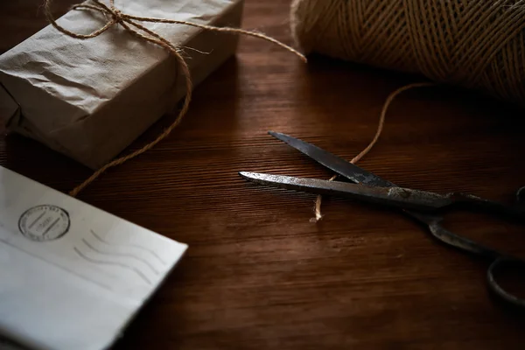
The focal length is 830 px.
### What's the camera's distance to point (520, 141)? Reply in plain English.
From where the picture was taken, point (520, 141) is about 49.8 cm away.

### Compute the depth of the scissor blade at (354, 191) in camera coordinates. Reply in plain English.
As far as I can tell, the scissor blade at (354, 191) is 44.3 cm from the camera.

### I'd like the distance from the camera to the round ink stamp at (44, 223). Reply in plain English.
The camera is separated from the round ink stamp at (44, 223) by 41.4 cm.

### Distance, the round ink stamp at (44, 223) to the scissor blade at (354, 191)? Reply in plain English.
Measured in 3D, the distance from the round ink stamp at (44, 223) to the scissor blade at (354, 191) is 16.2 cm.

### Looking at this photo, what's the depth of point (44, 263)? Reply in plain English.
Relative to the camera, point (44, 263) sits at a depth of 39.9 cm.

